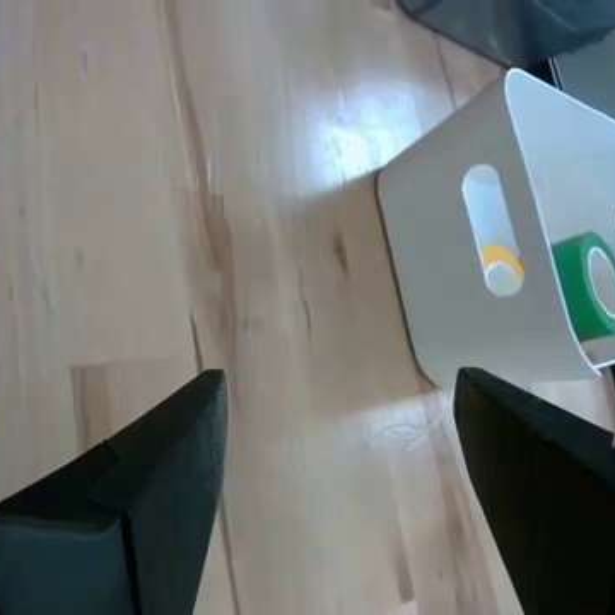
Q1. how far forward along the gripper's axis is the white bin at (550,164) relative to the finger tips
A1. Looking down the gripper's axis, the fingertips are behind the white bin by 27.6 cm.

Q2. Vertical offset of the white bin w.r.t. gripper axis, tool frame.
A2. In the gripper frame, the vertical correction needed to align with the white bin is 1.6 cm up.

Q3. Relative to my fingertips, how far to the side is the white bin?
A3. Measured left/right from the fingertips, the white bin sits 15.1 cm to the right.

